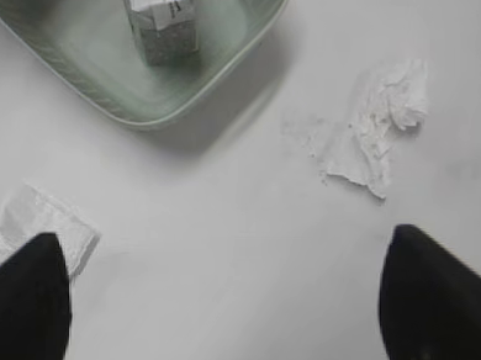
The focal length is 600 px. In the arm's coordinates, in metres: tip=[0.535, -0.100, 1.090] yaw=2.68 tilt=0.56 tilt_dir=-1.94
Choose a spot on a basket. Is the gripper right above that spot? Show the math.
Basket: at (246, 16)
Spot straight below the gripper: (246, 246)
Error right in the picture ≈ 0.001 m
Error up in the picture ≈ 0.164 m
Picture right, in the arm's axes = (cos(yaw), sin(yaw)) = (cos(2.68), sin(2.68)) = (-0.895, 0.445)
Picture up, in the arm's axes = (-sin(yaw), cos(yaw)) = (-0.445, -0.895)
Move = error right · picture right + error up · picture up = 0.001 · (-0.895, 0.445) + 0.164 · (-0.445, -0.895) = (-0.074, -0.146) m
Target = tip + move = (0.535, -0.100) + (-0.074, -0.146) = (0.461, -0.246) m
Length of the move = √((-0.074)² + (-0.146)²) = 0.164 m
Lined up (within 0.02 m)? 0.164 ≥ 0.02, so no
